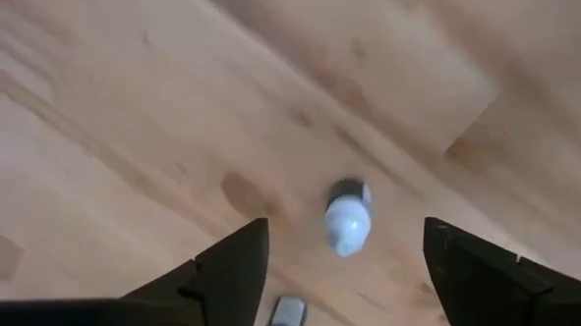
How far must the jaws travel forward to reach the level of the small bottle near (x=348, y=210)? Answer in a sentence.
I'd say 10 mm.
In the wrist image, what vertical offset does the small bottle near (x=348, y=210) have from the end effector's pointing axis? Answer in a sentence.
I'd say 2 mm up.
